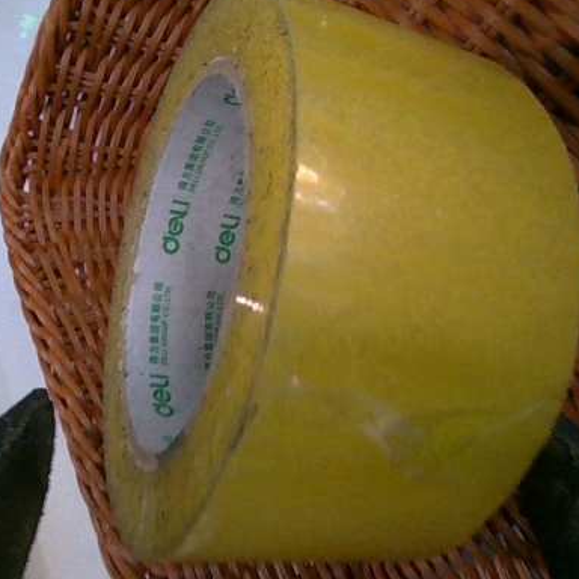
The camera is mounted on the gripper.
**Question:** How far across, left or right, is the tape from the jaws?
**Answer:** Probably 1.0 cm to the right.

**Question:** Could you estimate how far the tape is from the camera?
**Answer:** The tape sits about 7.0 cm away.

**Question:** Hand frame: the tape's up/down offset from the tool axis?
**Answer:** Offset is 3.4 cm up.

